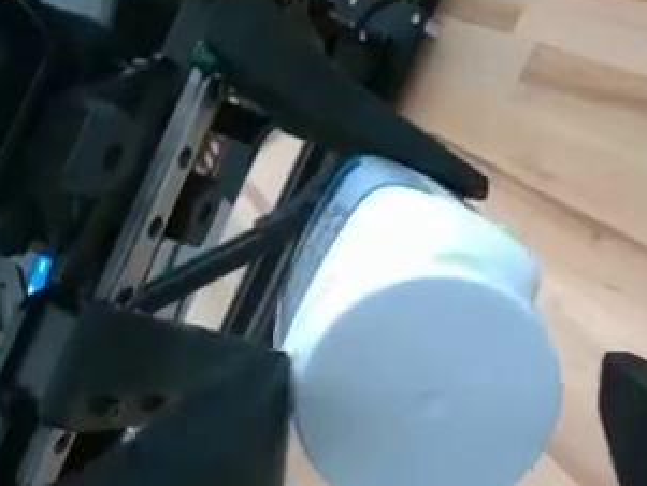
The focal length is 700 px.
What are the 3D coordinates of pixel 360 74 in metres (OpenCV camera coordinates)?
(0.034, -0.147, 0.611)

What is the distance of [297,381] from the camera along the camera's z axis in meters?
0.103

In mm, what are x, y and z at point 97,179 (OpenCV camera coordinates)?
(-53, -15, 172)

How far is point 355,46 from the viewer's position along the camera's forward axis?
601 millimetres

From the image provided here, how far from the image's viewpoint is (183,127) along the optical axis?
0.603ft

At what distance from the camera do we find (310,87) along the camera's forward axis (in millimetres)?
169

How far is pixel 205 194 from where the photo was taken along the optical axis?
0.681ft

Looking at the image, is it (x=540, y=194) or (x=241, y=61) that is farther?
(x=540, y=194)

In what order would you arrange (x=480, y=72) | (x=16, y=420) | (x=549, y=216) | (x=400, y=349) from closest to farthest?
1. (x=400, y=349)
2. (x=16, y=420)
3. (x=549, y=216)
4. (x=480, y=72)

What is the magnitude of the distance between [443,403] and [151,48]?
0.425ft

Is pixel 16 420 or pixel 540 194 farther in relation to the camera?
pixel 540 194

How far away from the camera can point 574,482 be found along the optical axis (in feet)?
1.295

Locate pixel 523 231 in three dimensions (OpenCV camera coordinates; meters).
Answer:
(0.138, -0.008, 0.470)

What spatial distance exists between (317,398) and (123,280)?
0.094 m

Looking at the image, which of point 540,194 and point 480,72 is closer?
point 540,194

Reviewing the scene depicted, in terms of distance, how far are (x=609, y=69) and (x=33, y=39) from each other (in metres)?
0.387

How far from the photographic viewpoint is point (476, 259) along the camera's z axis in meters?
0.108

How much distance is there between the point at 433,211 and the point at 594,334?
330 mm

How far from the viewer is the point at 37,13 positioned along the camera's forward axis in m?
0.157

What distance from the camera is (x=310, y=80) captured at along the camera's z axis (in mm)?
169

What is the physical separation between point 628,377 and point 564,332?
1.158 feet

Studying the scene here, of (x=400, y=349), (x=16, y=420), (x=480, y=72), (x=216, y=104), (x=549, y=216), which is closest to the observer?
(x=400, y=349)
